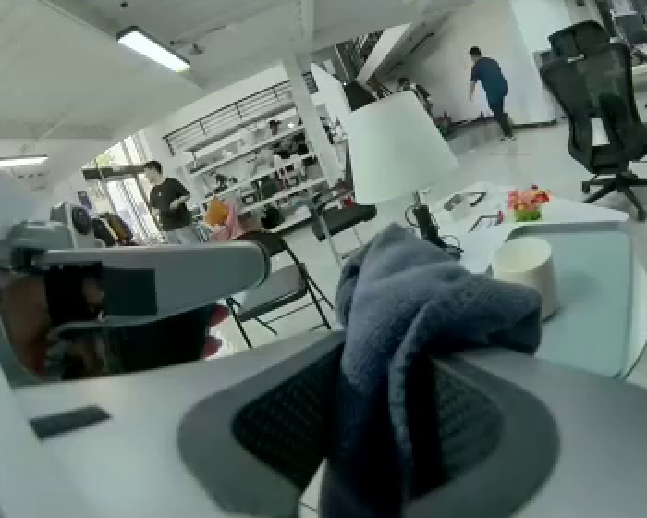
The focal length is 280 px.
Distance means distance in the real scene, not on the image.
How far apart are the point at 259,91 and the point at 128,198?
305.1 cm

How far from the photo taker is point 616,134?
85.6 centimetres

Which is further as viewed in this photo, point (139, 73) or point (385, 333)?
point (139, 73)

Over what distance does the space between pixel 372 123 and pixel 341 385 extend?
425mm

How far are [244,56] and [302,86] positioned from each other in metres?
0.981

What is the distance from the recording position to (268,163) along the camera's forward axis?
13.733 feet

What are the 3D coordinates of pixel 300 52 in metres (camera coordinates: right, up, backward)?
(-0.476, 3.207, -3.674)

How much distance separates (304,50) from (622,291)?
477.8 cm

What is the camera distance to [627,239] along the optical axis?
0.995 ft

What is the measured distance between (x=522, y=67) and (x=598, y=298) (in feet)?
15.805

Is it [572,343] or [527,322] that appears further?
[572,343]

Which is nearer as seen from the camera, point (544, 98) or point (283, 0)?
point (283, 0)

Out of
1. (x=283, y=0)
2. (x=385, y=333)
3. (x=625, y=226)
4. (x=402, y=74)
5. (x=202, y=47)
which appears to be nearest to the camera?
(x=385, y=333)

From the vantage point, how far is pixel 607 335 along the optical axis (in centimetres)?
23.2

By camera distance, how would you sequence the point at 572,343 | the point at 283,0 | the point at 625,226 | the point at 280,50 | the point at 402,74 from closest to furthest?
the point at 572,343, the point at 625,226, the point at 283,0, the point at 280,50, the point at 402,74

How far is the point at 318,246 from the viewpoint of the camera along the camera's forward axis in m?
3.129

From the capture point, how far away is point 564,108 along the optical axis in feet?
3.352

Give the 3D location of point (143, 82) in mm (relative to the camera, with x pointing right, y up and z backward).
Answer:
(-2376, 2055, -2833)

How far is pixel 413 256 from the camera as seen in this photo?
0.347 feet

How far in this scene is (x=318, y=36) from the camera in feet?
11.269

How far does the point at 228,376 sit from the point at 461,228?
1.213 metres

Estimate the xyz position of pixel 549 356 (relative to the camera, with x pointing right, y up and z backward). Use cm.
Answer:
(25.5, -12.8, -26.6)

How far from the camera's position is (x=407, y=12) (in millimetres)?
3263
